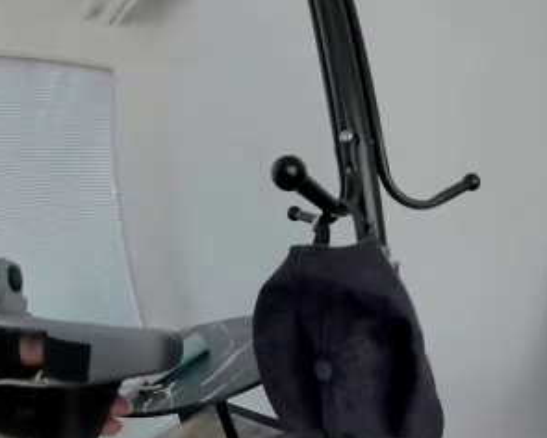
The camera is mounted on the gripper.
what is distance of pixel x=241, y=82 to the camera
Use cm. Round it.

132 cm

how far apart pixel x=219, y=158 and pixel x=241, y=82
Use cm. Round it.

37 cm

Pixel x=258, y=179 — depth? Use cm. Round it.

124 cm

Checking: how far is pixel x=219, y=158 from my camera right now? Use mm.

1392 mm

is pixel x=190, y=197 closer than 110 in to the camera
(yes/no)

yes

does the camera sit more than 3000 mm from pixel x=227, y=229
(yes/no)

no

